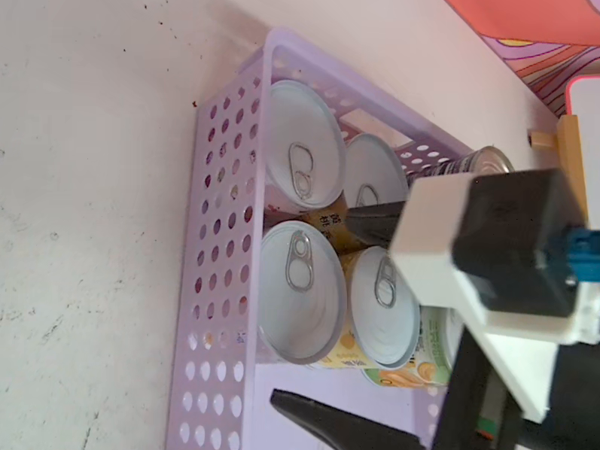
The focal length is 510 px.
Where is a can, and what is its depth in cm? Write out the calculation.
Location: (301, 291)
Edges: (301, 364), (304, 223)
Size in the image = sqrt((304 - 301)**2 + (364 - 223)**2) = 141 px
Physical size ~ 7.5 cm
Depth = focal length * physical size / size in the image = 510 * 7.5 / 141 = 27.1 cm
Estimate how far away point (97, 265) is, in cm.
27.1
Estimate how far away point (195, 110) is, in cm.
33.4
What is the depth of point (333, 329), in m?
0.29
